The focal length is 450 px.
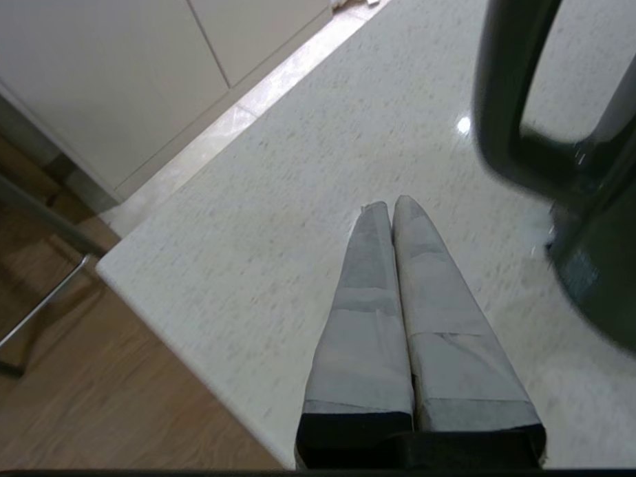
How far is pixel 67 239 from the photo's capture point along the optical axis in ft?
3.905

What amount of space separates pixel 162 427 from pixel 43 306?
1.835ft

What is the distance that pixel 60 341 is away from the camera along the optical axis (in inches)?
51.67

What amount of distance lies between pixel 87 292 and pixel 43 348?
18.7cm

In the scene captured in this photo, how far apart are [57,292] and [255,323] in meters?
1.320

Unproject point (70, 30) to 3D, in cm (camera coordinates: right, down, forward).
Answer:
(-60.2, -51.0, 115.0)

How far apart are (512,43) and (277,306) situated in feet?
0.681

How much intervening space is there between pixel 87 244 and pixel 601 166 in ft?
4.209

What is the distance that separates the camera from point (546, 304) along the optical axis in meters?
0.255

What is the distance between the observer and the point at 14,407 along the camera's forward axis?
1.252m

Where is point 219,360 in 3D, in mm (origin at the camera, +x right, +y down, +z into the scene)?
(-61, 77, 291)

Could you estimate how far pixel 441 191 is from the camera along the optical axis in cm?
30.7

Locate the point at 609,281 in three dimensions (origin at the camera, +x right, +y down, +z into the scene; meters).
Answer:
(0.146, 0.021, 0.215)

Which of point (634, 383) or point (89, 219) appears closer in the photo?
point (634, 383)

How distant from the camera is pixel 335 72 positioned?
38.6 centimetres

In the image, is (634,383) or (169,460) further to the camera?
(169,460)

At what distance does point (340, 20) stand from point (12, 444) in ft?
5.817

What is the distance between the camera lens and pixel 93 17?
1.172 m

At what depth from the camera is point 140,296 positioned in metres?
0.327

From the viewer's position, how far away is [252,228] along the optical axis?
0.331 m

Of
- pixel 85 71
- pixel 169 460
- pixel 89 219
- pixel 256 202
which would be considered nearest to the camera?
pixel 256 202

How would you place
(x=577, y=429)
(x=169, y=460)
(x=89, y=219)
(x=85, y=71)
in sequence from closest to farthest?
1. (x=577, y=429)
2. (x=169, y=460)
3. (x=85, y=71)
4. (x=89, y=219)
